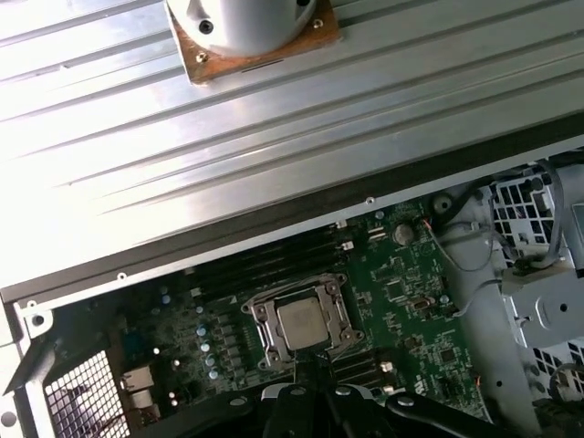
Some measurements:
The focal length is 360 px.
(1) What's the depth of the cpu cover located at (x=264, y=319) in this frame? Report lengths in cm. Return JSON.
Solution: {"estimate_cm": 33.4}
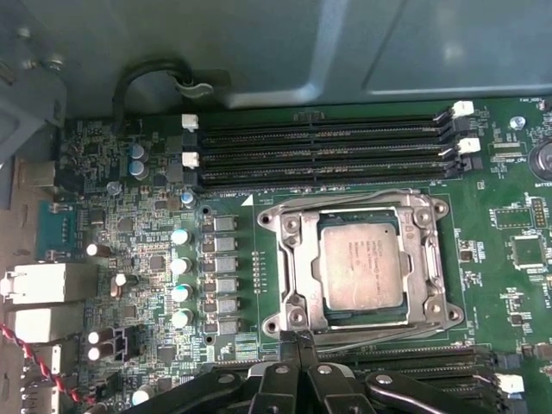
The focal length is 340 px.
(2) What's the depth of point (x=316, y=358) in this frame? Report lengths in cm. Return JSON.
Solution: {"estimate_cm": 12.8}
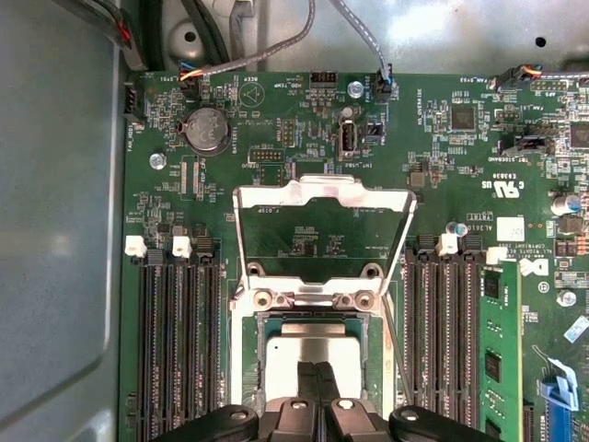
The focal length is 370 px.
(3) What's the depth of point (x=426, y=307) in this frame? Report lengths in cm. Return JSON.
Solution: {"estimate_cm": 16.9}
